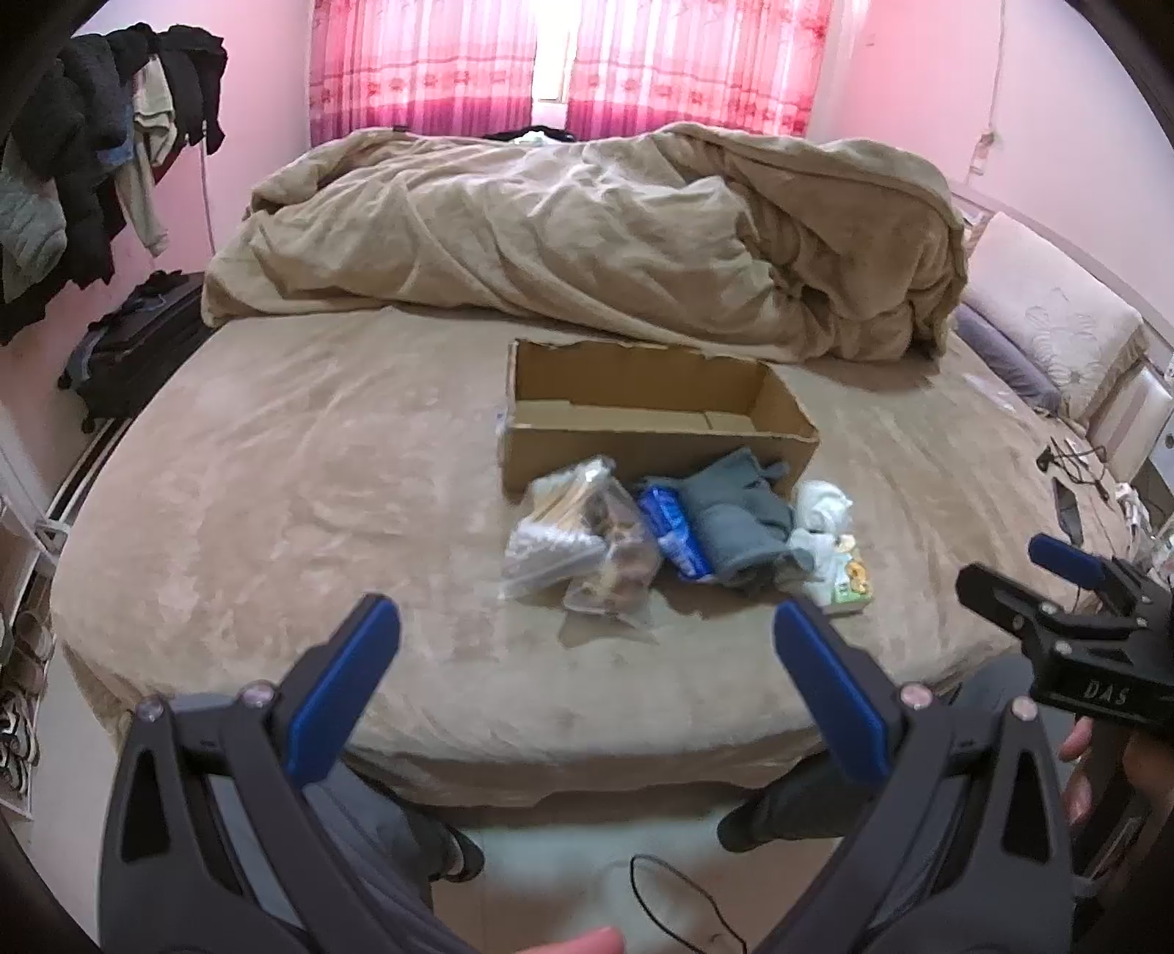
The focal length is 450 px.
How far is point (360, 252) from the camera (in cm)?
49.6
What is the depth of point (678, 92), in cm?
191.6
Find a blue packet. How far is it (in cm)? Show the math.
Location: (658, 505)
Edges: (651, 486), (698, 582)
Apparent size = sqrt((698 - 651)**2 + (582 - 486)**2) = 107 px
True size ~ 7.2 cm
Distance = focal length * true size / apparent size = 450 * 7.2 / 107 = 30.3 cm
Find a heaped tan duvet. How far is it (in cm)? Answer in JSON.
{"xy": [764, 246], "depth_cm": 53.6}
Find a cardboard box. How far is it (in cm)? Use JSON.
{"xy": [662, 409], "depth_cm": 44.1}
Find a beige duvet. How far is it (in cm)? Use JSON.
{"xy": [315, 461], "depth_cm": 34.2}
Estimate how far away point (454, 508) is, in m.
0.328
